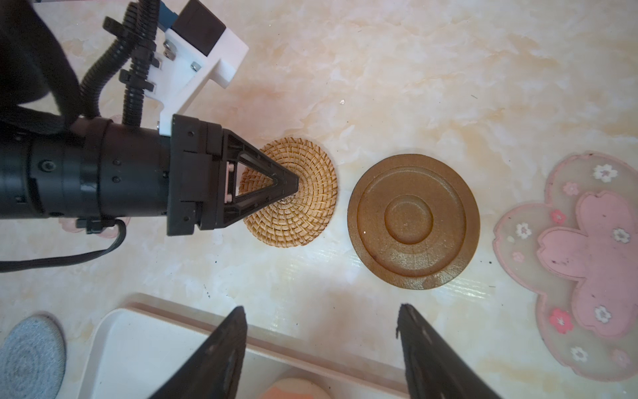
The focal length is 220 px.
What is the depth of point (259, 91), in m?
0.27
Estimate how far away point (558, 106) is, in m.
0.20
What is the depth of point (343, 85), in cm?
24.5
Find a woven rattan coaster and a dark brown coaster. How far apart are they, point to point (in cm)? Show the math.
Woven rattan coaster: pixel (303, 200), depth ≈ 22.3 cm
Dark brown coaster: pixel (412, 221), depth ≈ 19.8 cm
Gap in the image plane ≈ 10.0 cm
Depth gap = 22.3 - 19.8 = 2.5 cm
Total distance = √(gap in the image plane² + depth gap²) = √(10.0² + 2.5²) = 10.3 cm
